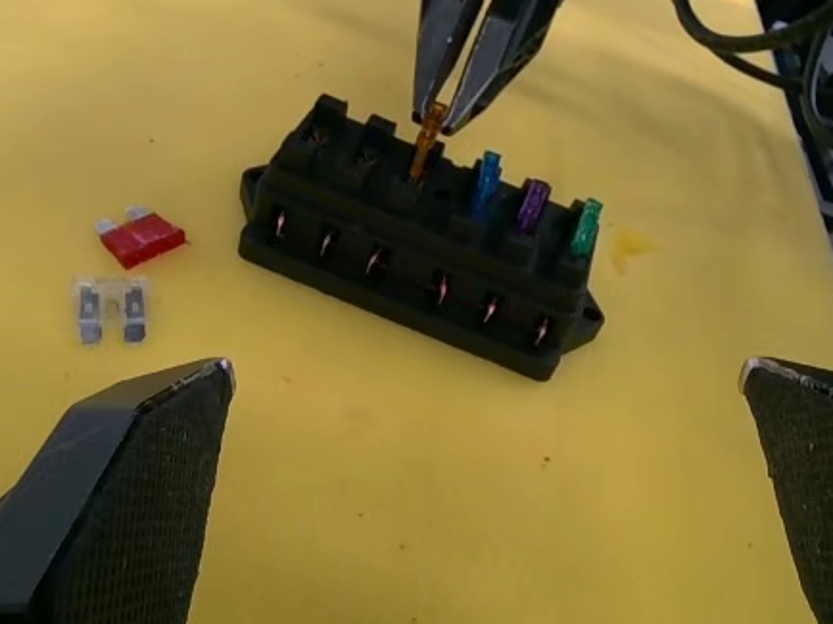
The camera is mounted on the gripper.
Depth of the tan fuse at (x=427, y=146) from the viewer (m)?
0.20m
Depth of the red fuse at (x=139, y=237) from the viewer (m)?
0.21m
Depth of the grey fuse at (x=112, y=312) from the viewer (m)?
0.19m
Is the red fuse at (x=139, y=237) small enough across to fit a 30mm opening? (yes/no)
yes
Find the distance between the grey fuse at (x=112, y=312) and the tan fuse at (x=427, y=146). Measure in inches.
4in
